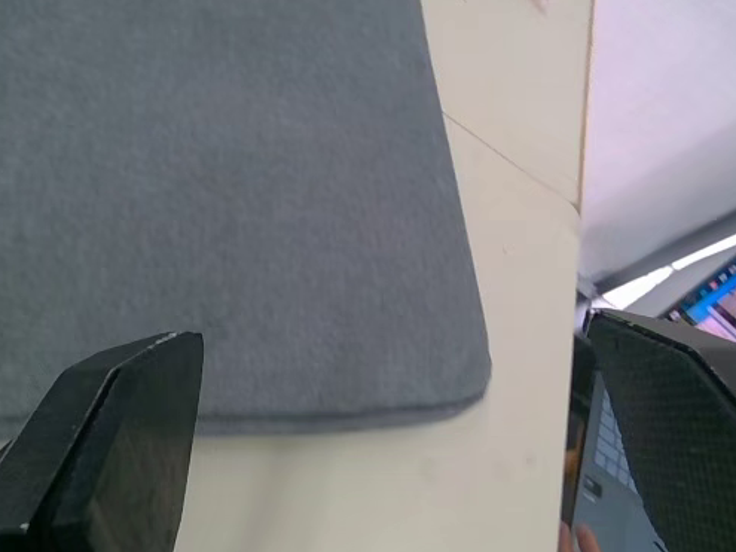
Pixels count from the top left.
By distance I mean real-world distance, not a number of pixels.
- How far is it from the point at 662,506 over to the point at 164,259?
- about 14.1 cm
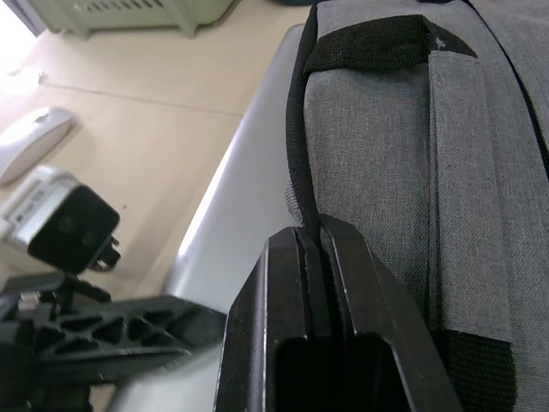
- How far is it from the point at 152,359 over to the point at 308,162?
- about 8.3 cm
